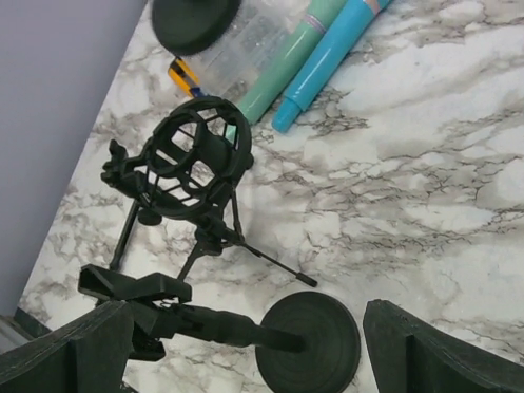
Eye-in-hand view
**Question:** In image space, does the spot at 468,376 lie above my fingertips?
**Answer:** no

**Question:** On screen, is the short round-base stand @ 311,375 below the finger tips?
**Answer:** yes

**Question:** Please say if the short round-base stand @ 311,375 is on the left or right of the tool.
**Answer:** right

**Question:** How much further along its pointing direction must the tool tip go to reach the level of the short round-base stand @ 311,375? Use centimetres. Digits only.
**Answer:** 8.3

